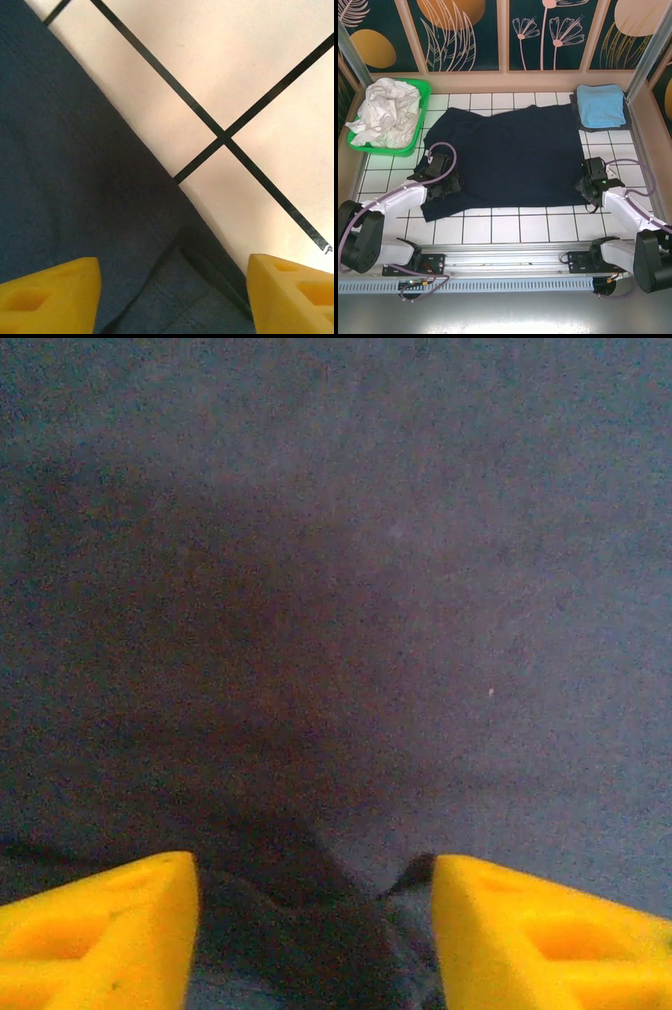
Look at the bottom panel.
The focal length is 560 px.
[INFO] fingertip-to-navy t-shirt near (421,549) lateral offset (millimetres; count right as positive): 25
[INFO] the navy t-shirt near (421,549) approach depth from the jaw tips (millimetres): 60
[INFO] the navy t-shirt near (421,549) vertical offset from gripper line, tool frame (millimetres; use signs: + is up): 42
